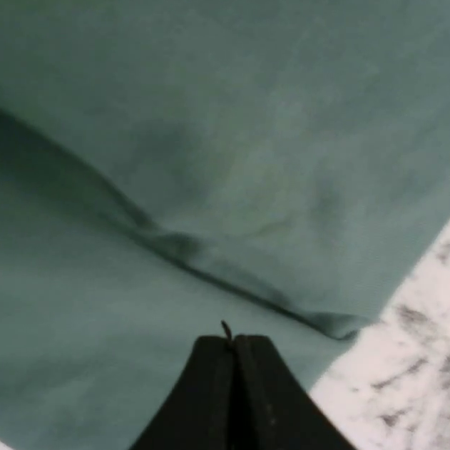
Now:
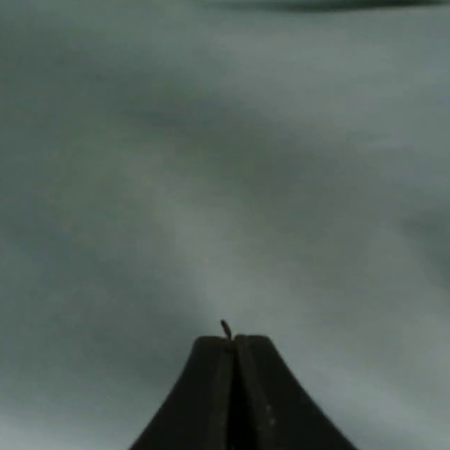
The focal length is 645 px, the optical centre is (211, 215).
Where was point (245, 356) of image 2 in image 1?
on the gripper
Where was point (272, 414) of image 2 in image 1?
on the gripper
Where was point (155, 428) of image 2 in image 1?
on the gripper
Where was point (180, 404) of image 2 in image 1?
on the gripper
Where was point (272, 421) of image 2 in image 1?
on the gripper
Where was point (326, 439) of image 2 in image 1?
on the gripper
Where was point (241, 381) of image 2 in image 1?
on the gripper
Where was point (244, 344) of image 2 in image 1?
on the gripper
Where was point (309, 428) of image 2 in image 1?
on the gripper
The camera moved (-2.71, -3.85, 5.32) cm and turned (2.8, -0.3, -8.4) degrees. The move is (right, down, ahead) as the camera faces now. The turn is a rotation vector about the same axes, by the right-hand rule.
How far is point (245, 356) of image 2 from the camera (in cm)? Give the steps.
Match in image 1: it moves with the camera, so can't triangulate
Estimated depth ~ 10.4 cm
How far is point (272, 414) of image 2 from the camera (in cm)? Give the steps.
Match in image 1: it moves with the camera, so can't triangulate
Estimated depth ~ 8.7 cm
